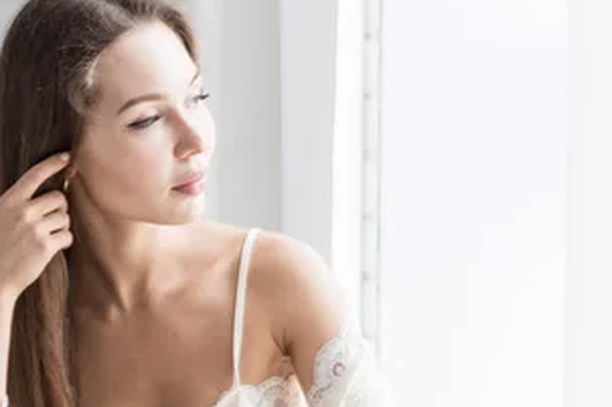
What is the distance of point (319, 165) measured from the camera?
6.98ft

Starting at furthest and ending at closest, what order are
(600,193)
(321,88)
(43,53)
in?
(321,88)
(43,53)
(600,193)

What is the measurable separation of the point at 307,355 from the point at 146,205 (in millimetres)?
259

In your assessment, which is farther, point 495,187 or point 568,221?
point 495,187

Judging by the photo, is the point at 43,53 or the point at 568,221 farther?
the point at 43,53

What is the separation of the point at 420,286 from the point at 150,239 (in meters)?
0.40

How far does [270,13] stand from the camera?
2.25 meters

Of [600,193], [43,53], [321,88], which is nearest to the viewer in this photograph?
[600,193]

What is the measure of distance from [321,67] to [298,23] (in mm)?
78

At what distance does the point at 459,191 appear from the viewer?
1.99 meters

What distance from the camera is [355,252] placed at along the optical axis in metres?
2.27

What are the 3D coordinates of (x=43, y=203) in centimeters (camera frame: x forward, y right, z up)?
(165, -29, 0)

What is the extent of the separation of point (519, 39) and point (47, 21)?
2.06 feet

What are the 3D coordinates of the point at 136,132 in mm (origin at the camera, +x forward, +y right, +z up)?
(1644, -187, 78)

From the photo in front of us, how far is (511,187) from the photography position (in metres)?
1.96

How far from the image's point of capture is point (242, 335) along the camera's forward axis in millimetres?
1749

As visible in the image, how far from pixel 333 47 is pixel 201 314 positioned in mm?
507

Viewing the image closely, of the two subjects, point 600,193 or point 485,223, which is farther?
point 485,223

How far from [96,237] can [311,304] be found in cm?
28

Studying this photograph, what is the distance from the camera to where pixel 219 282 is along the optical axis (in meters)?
1.79

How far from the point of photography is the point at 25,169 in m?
1.73

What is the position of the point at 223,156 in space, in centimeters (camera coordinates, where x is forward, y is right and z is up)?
(230, -13, 7)

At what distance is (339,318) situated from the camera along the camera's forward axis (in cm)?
172
